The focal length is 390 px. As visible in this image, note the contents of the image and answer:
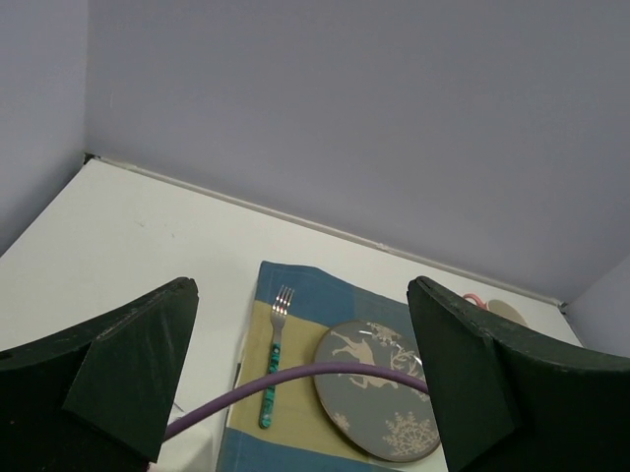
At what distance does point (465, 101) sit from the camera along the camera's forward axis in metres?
0.66

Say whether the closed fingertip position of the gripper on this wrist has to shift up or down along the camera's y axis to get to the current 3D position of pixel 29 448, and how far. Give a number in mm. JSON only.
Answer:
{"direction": "down", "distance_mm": 20}

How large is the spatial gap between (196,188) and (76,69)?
0.26 metres

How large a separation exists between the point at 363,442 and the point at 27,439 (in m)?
0.47

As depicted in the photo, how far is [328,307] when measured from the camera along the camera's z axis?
633 mm

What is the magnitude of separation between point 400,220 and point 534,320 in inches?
15.28

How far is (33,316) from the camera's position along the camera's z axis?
0.43m

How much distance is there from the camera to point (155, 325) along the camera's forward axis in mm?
113

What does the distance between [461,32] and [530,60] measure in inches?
5.03

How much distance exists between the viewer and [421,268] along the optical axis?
83.8 cm

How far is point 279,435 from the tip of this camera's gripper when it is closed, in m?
0.36

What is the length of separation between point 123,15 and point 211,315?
466 millimetres

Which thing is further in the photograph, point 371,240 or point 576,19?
point 371,240

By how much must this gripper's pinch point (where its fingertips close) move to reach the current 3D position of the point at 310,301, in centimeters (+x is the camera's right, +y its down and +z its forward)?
(-0.6, 8.1, 47.5)

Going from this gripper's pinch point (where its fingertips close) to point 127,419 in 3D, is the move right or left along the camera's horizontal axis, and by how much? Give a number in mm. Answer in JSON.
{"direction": "left", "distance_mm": 43}

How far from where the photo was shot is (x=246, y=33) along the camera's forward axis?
58.9 centimetres

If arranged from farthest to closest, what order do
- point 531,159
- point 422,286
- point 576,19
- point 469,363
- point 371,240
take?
point 371,240 > point 531,159 > point 576,19 > point 422,286 > point 469,363

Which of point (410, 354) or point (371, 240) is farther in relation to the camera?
point (371, 240)

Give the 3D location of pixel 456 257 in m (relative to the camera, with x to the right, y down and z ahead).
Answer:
(0.320, 0.036, 0.887)

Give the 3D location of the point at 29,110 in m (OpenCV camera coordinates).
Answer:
(-0.377, -0.171, 0.497)

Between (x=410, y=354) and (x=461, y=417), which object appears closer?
(x=461, y=417)

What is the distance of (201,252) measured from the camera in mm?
619

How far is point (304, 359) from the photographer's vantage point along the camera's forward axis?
1.761 ft

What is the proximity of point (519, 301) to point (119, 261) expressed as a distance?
0.85 metres

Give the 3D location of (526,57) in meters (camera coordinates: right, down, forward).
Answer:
(0.335, -0.296, 0.613)

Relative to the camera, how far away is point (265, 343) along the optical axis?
528 mm

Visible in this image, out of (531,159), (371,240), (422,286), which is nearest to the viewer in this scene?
(422,286)
